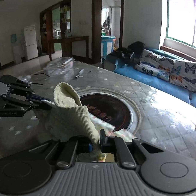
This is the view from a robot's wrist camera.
What's the spatial distance between the surface at (39, 39) and the pen near (79, 74)? -> ~481.4 centimetres
does the quilted table near (163, 120) sit further than 65 centimetres away from the lens
True or false? -> false
How far is the surface at (152, 131) away from the surface at (35, 54)? -> ~485.2 centimetres
